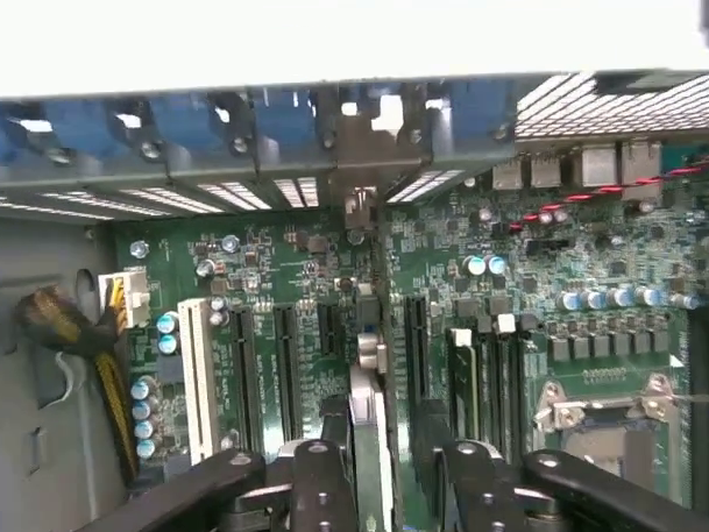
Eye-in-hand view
Input: Distance of the surface at (426, 80) from camera < 20 cm? Reply YES or NO.
Output: YES
Input: What's the camera's distance to the surface at (437, 176)?
Output: 13.6 cm
Input: Which one's nearer, the surface at (184, 438) or the surface at (664, 129)?
Output: the surface at (664, 129)
Input: Estimate depth: the surface at (291, 112).
Output: 9.7 cm
Input: Let me check the distance from the surface at (664, 129) to the surface at (437, 176).
Output: 11.5 cm
Input: Camera distance of the surface at (661, 194)?
Output: 22.7 cm
Input: What's the length of the vector from the surface at (426, 80) to the surface at (291, 112)?
Output: 3.7 cm
Input: Next, the distance between the surface at (699, 403) and the surface at (184, 438).
Output: 25.8 cm
